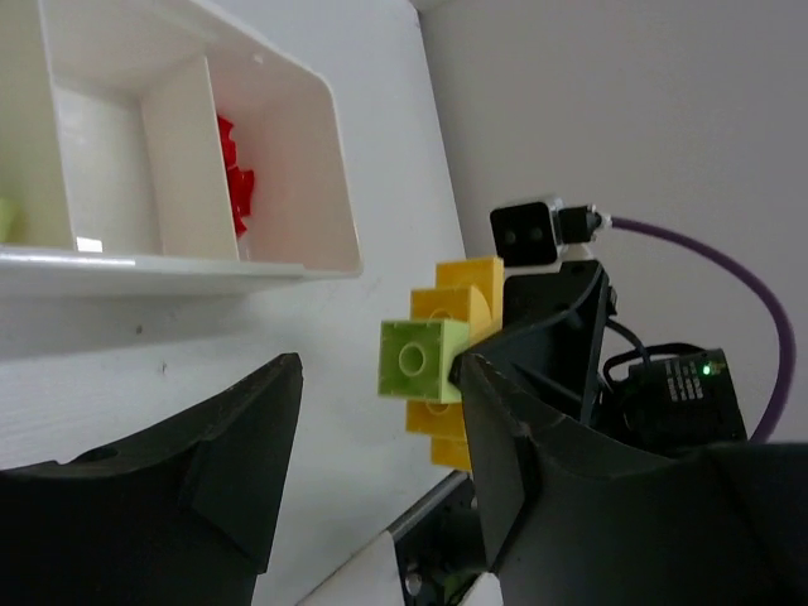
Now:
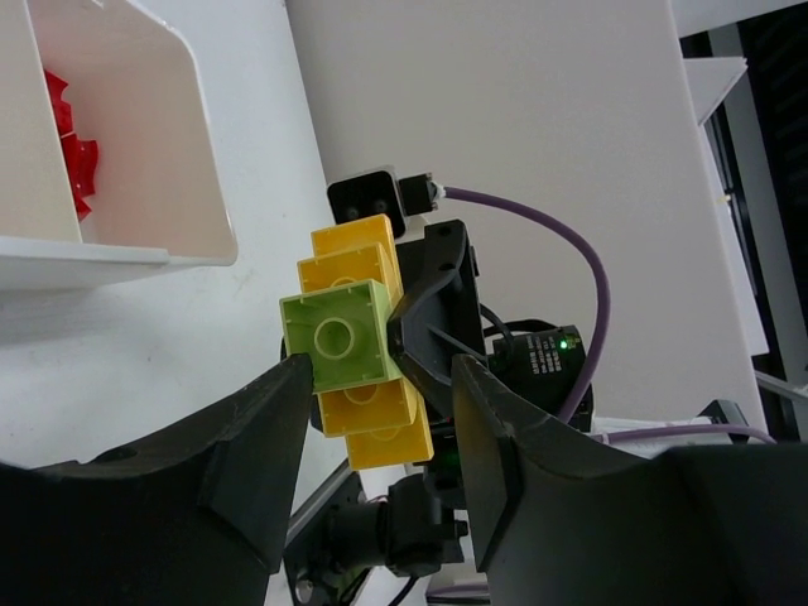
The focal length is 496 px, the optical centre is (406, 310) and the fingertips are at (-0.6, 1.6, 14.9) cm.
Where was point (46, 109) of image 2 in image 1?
[216, 147]
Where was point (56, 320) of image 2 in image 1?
[216, 321]
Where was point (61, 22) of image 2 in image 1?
[230, 75]
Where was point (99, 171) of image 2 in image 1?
[254, 195]
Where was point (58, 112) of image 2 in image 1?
[226, 149]
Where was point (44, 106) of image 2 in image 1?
[215, 145]
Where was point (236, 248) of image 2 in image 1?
[362, 263]
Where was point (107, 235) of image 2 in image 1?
[258, 251]
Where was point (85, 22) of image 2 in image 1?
[248, 74]
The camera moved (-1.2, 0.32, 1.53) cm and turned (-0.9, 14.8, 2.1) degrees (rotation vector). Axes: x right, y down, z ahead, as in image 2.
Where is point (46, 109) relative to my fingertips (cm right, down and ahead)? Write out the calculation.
Match in image 1: (216, 147)
Lens distortion: small, but there's too little parallax to triangulate reliably
Depth ≈ 21.9 cm
Right of the camera ≈ -16.2 cm
Down from the camera ≈ -9.0 cm
Offset = (right, down, depth) - fingertips = (-16.2, -9.0, 21.9) - (-0.6, 1.6, 14.9) = (-15.6, -10.6, 7.0) cm
Between the fingers? no
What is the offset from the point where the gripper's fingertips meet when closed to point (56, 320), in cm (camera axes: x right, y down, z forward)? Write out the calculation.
Match in image 1: (216, 321)
Lens distortion: small
Without the rotation = (216, 321) rotated by (0.9, -14.8, -2.1) degrees = (49, 325)
Disparity in x = 49 - 56 = -7 px, too small to triangulate
Depth ≈ 27.3 cm
Right of the camera ≈ -19.6 cm
Down from the camera ≈ 0.6 cm
Offset = (right, down, depth) - fingertips = (-19.6, 0.6, 27.3) - (-0.6, 1.6, 14.9) = (-19.0, -1.0, 12.4) cm
Between the fingers? no
